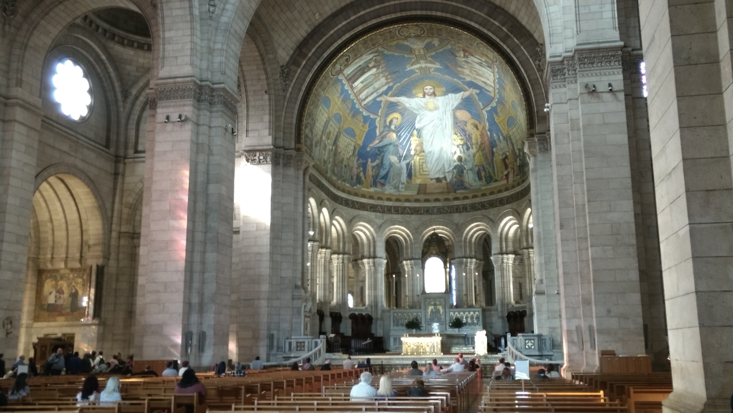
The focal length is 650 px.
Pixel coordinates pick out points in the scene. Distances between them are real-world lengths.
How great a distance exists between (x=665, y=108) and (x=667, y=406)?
125 inches

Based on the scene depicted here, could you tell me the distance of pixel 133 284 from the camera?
1107 inches

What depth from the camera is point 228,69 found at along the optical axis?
2021 cm

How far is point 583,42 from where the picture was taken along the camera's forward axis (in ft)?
54.3

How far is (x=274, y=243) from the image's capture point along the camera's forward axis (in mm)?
26948

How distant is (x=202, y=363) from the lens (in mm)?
18095

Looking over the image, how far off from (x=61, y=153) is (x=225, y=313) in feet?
36.4

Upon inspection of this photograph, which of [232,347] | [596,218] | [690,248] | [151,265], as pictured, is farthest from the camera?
[232,347]

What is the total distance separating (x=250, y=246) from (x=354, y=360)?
6910 millimetres

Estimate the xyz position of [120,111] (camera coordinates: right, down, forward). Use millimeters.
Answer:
(-10762, -4132, 28570)

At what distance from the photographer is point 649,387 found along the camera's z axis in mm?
9637

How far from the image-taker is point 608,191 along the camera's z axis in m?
15.3

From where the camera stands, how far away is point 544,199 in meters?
26.4

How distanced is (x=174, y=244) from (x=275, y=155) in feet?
33.8

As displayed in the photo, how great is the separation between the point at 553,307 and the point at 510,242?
14.7 metres

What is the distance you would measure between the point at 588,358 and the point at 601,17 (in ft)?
28.5

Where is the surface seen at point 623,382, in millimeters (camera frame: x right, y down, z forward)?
(4285, 2939, 10650)

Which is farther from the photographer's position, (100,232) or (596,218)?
(100,232)

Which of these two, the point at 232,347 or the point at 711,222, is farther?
the point at 232,347

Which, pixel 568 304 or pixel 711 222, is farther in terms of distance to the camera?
pixel 568 304

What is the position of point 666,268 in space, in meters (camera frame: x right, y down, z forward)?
(3.26, 0.68, 6.94)

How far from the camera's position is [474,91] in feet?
117

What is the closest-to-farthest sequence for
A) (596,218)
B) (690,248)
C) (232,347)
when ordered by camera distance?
(690,248) → (596,218) → (232,347)
